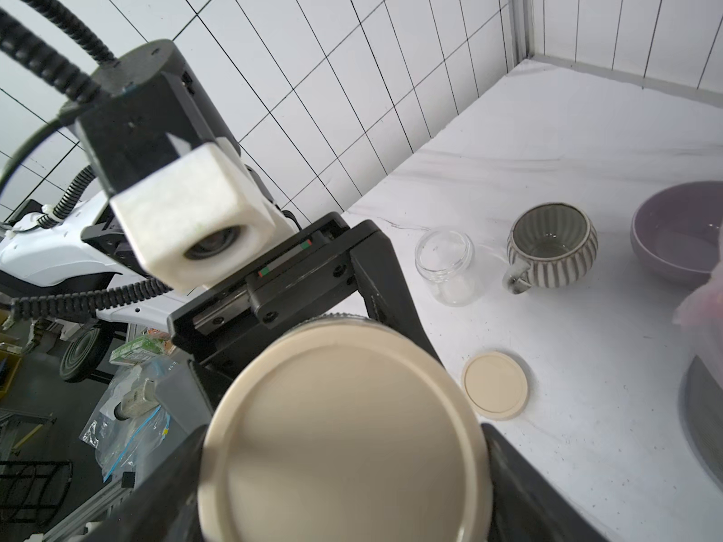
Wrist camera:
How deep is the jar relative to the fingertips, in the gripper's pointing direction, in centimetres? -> 35
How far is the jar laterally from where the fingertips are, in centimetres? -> right 15
